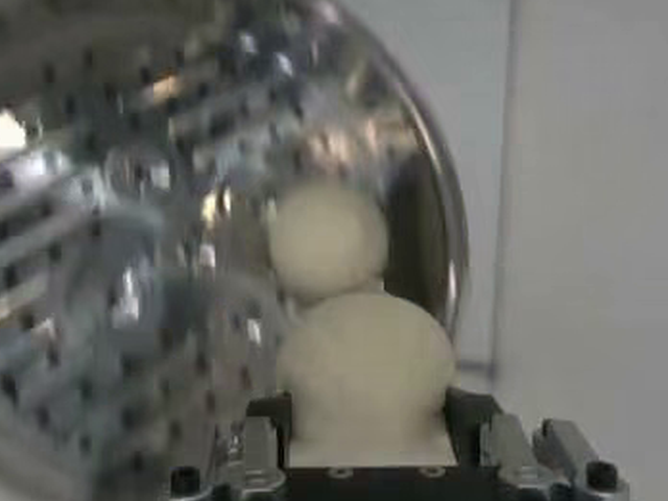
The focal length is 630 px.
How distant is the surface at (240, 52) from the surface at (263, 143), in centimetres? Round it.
6 centimetres
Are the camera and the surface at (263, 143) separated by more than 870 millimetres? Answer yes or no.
No
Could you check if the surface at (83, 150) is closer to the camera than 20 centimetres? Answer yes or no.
No
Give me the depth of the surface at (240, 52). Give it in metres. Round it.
0.40 metres
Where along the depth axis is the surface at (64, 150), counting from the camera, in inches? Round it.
14 inches
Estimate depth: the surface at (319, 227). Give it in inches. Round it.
14 inches
